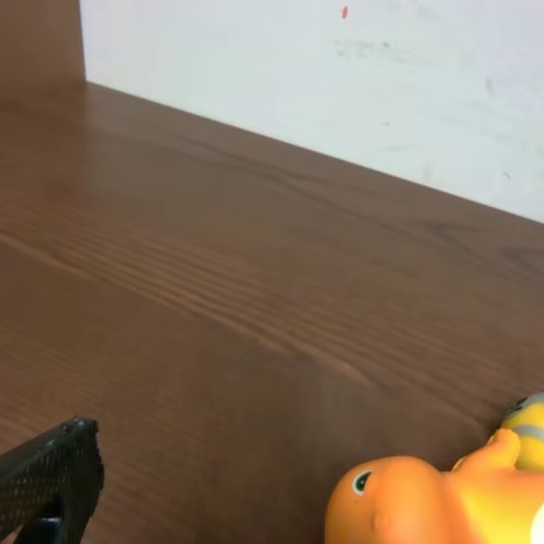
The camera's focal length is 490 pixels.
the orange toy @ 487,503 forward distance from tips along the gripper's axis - 3 inches
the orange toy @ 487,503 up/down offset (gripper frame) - 4 inches down
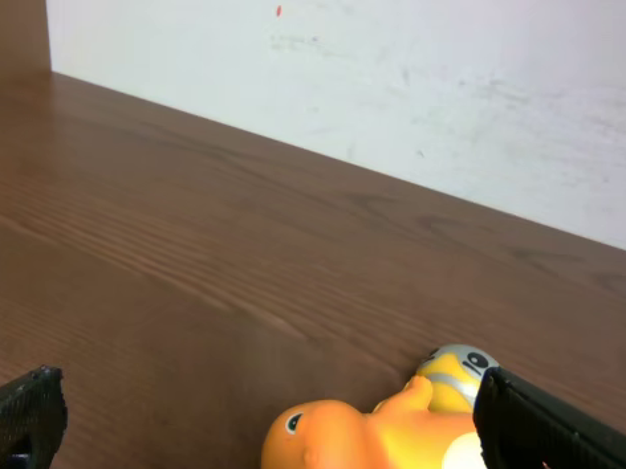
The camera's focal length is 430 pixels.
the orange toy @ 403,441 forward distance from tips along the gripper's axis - 3 inches
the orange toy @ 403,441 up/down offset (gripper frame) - 4 inches down
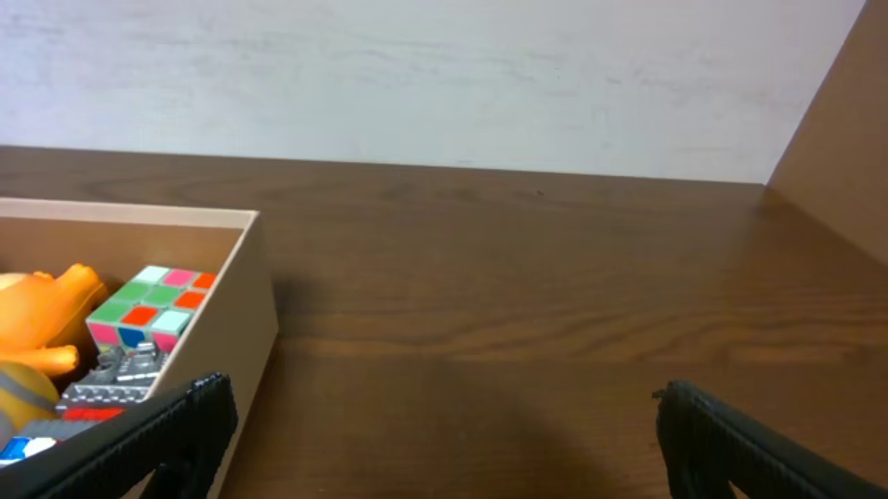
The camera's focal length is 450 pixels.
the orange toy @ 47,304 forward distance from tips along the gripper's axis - 5 inches
